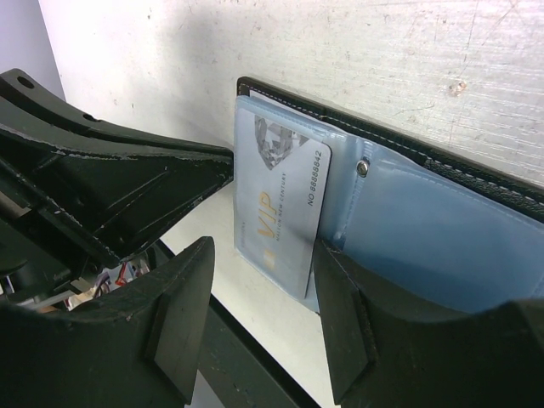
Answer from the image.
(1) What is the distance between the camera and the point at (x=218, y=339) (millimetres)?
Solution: Roughly 311 millimeters.
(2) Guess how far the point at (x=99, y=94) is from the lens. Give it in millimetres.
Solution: I'd estimate 385 millimeters.
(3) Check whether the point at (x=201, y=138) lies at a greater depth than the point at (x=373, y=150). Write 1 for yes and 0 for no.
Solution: 1
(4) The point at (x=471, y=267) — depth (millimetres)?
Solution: Maybe 98 millimeters.
